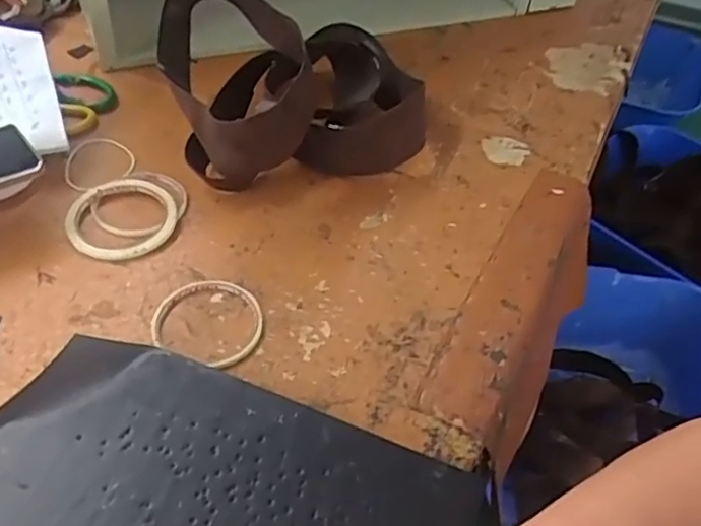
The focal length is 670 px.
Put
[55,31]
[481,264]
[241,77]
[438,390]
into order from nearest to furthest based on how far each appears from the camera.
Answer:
[438,390], [481,264], [241,77], [55,31]

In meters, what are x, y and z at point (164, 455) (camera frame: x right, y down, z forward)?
(-0.119, 0.123, 0.426)

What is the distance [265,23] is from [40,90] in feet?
0.735

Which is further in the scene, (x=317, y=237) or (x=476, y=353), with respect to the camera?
(x=317, y=237)

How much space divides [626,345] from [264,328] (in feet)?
3.514

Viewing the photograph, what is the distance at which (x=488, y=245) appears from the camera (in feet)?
2.002

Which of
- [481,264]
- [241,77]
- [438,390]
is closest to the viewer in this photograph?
[438,390]

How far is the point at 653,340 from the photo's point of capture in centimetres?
137.6

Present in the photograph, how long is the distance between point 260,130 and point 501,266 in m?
0.239

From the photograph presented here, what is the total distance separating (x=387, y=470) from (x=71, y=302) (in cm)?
28.6

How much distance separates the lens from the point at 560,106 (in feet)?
2.584

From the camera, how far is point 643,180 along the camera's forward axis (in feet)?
5.111

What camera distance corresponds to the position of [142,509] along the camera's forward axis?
1.314ft

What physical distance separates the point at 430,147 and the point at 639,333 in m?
0.877

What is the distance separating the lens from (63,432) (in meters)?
0.432

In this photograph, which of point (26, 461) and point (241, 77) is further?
point (241, 77)

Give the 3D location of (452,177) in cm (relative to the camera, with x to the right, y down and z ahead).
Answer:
(10.5, -8.8, 68.3)

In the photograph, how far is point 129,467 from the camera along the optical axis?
0.418 meters

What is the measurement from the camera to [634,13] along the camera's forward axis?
3.249ft

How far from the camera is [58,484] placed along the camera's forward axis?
0.407 m

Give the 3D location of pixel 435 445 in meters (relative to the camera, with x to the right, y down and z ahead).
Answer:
(0.059, 0.128, 0.466)

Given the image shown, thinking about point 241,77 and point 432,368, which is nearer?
point 432,368

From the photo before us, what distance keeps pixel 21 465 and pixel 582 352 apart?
113.8cm
